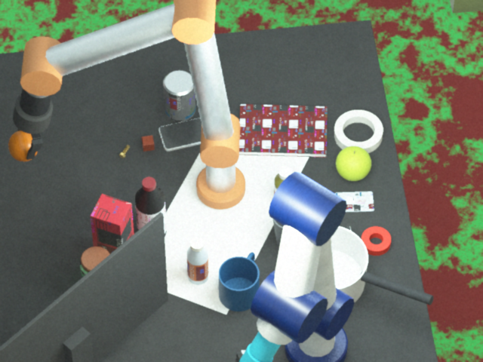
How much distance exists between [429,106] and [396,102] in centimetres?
9.4

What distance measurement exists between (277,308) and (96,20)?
230.7cm

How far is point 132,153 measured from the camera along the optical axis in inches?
191.79

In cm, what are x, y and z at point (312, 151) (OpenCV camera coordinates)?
(16.6, -6.8, 485.7)

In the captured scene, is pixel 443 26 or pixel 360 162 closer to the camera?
pixel 360 162

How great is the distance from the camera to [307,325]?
160.29 inches

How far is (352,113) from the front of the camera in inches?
193.24

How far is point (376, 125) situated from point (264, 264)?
45.8 cm

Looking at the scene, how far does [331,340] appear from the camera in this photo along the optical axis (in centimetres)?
448.8

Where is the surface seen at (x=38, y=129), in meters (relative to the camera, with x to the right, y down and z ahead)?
(-0.446, -0.113, 4.567)

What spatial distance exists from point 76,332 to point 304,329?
0.501 meters

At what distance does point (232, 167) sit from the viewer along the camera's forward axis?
4.703 metres

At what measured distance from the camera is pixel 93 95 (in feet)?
16.307

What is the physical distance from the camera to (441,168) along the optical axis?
19.286ft

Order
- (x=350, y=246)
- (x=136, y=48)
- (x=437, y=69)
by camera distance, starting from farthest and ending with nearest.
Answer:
(x=437, y=69)
(x=350, y=246)
(x=136, y=48)

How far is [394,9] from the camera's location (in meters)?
6.215

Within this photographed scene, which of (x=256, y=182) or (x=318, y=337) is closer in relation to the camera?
(x=318, y=337)
